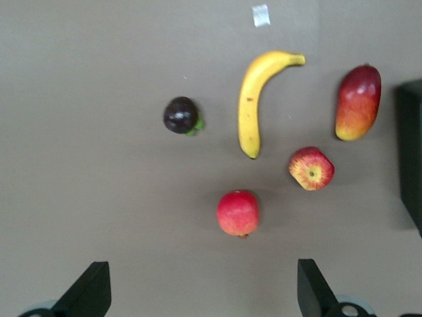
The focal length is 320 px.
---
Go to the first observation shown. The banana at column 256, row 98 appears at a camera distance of 0.515 metres.
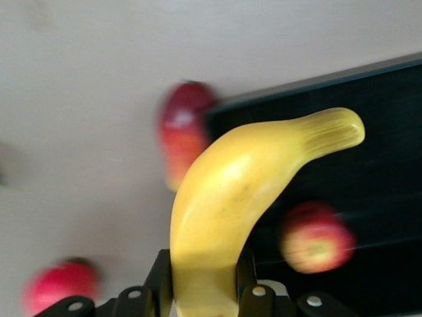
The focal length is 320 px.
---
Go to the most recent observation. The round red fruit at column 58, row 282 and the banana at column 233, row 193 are 0.352 metres apart.
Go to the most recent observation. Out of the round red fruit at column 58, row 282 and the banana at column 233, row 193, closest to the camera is the banana.
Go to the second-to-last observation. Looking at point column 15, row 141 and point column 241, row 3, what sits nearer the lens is point column 241, row 3.
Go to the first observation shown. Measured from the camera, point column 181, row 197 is 0.619 metres away.
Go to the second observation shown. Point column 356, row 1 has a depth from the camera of 0.301 metres.
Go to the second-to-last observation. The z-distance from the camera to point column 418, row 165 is 0.456 metres.
